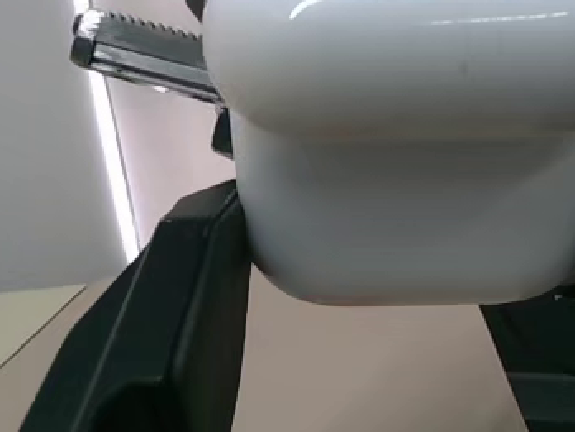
Which sits in front relative to the camera, the spot at pixel (x=106, y=68) or the spot at pixel (x=359, y=100)? Reply in plain English.

Looking at the spot at pixel (x=106, y=68) and the spot at pixel (x=359, y=100), what sits nearer the lens is the spot at pixel (x=359, y=100).

Find the distance between the small glossy white rounded case at (x=425, y=121) and the camera. Reply in plain English.

The camera is separated from the small glossy white rounded case at (x=425, y=121) by 2.8 inches.

Quick one: depth of the spot at pixel (x=33, y=417)? Reply in plain English.

The range from the camera to the spot at pixel (x=33, y=417) is 2.5 inches.

At what distance from the camera does the spot at pixel (x=402, y=136) appear? Reply in plain English.

Along the camera's viewing axis, the spot at pixel (x=402, y=136) is 3.0 inches out.

Find the depth of the spot at pixel (x=372, y=75). Reply in plain English.

Along the camera's viewing axis, the spot at pixel (x=372, y=75) is 2.7 inches out.

How far off is the spot at pixel (x=106, y=68) from the small glossy white rounded case at (x=425, y=121)? Reply in plain English.

The small glossy white rounded case at (x=425, y=121) and the spot at pixel (x=106, y=68) sit about 3.1 inches from each other.

What is the true 3D distance from the spot at pixel (x=372, y=75) to the spot at pixel (x=555, y=138)? Reply in plain English.

A straight line from the spot at pixel (x=372, y=75) to the spot at pixel (x=555, y=138) would be 1.0 inches long.

